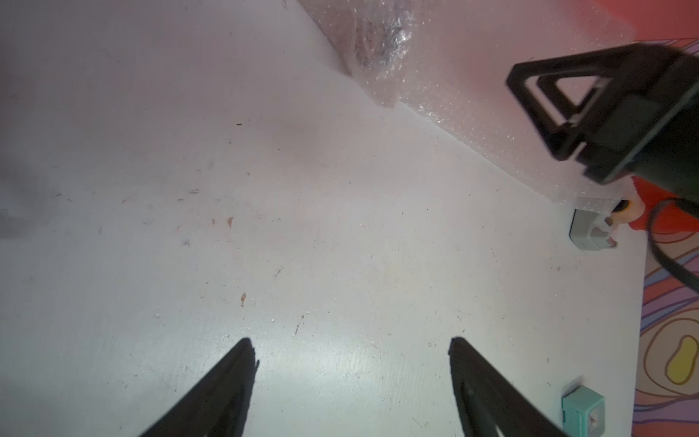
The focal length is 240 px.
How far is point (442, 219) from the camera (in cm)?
29.5
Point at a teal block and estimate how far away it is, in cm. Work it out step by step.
Position in the image: (583, 412)
Edge pixels: (562, 410), (605, 410)
Apparent span = 605 - 562 = 43 px
Real span ~ 6.5 cm
Depth = focal length * real span / apparent span = 240 * 6.5 / 43 = 36.3 cm
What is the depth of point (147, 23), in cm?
18.4
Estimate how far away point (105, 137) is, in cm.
17.4
